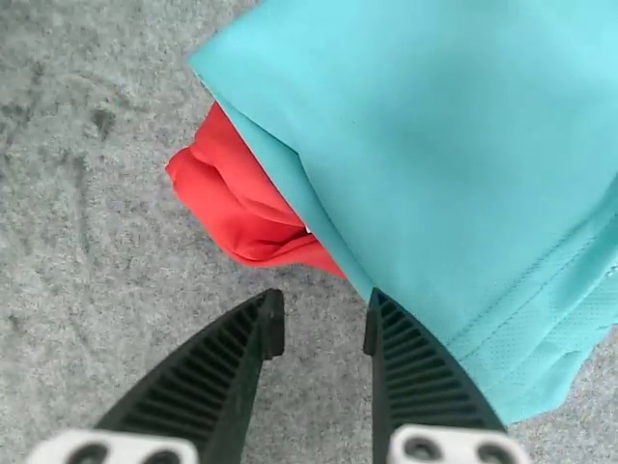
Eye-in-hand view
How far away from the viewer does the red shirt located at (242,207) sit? Its depth is about 6.6 inches.
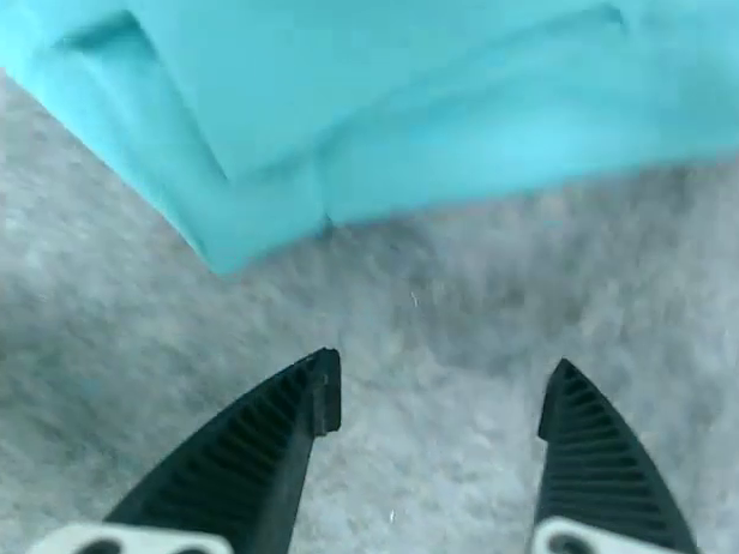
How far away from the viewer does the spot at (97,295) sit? Its depth is about 6.7 inches.
